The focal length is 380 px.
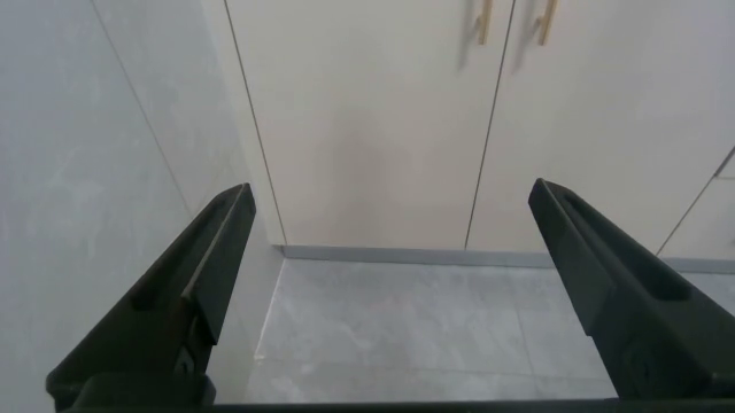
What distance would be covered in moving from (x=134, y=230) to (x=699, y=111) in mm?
776

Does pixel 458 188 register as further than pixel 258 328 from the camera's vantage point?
No

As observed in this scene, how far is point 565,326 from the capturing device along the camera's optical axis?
76.6cm

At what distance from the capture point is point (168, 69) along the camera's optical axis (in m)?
0.438

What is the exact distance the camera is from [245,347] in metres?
0.707

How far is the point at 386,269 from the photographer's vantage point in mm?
893

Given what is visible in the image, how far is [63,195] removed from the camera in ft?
1.009

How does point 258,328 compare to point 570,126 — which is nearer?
point 570,126

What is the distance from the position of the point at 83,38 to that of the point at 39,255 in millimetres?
188

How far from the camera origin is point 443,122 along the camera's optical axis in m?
0.595

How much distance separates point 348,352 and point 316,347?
0.224 ft

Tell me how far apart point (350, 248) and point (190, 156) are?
468mm

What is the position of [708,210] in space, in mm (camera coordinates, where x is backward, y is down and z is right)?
(-674, -1, 632)

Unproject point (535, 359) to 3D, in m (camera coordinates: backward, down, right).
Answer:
(-0.729, 0.294, 0.337)

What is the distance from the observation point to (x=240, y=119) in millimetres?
621

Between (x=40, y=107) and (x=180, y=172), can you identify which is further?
(x=180, y=172)

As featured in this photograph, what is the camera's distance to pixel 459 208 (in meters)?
0.714
